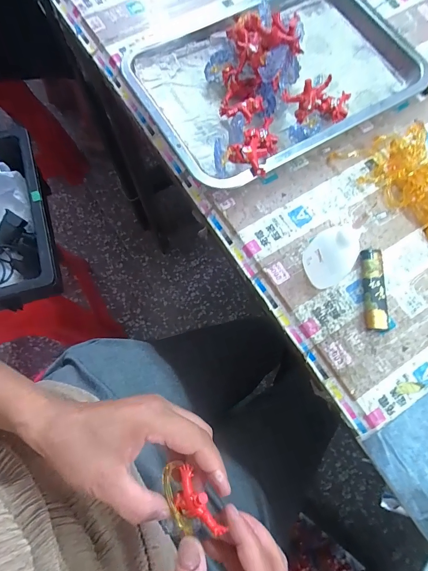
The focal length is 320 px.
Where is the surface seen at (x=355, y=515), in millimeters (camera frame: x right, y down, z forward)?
(381, 619, 813)

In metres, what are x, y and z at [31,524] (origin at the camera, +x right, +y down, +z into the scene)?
(-0.141, 0.186, 0.242)

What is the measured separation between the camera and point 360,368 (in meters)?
0.28

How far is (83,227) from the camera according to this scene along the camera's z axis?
1.13m

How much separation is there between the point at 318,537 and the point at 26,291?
897 mm

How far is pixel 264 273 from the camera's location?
0.31 meters

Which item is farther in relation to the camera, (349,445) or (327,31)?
(349,445)

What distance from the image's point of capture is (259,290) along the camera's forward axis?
0.32 meters

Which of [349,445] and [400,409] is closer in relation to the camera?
[400,409]

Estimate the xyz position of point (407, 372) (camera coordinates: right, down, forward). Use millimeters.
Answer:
(174, 79, 279)

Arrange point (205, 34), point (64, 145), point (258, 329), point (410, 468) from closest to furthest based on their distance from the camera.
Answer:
point (410, 468)
point (205, 34)
point (258, 329)
point (64, 145)

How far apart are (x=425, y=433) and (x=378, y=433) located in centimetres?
3.9

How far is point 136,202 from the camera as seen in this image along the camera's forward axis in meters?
1.16

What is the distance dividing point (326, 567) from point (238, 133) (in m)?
0.97

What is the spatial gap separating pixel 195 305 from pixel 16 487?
78.7 cm

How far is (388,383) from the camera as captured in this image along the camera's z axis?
0.28 m

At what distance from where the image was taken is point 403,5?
1.418ft

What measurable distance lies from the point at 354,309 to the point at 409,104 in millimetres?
263

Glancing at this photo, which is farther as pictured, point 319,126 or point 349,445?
point 349,445

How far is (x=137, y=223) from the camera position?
1.15 m

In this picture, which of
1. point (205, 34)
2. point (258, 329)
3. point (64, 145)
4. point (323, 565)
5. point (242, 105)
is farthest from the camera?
point (64, 145)

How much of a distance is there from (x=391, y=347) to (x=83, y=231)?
106.9 centimetres

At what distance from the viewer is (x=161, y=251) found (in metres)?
1.10
